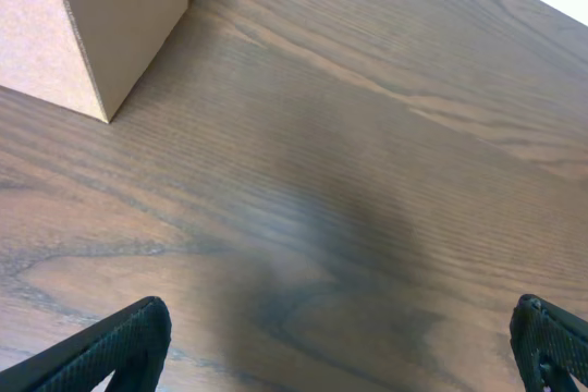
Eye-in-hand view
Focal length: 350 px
Is the tan box at column 74, row 47 less than 10 centimeters from where the fingers end?
a) Yes b) No
b
